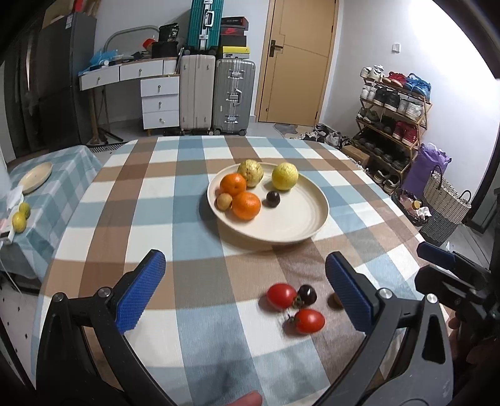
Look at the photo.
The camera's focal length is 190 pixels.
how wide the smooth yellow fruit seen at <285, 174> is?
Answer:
approx. 5.2cm
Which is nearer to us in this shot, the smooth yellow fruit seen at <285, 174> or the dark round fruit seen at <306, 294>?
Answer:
the dark round fruit
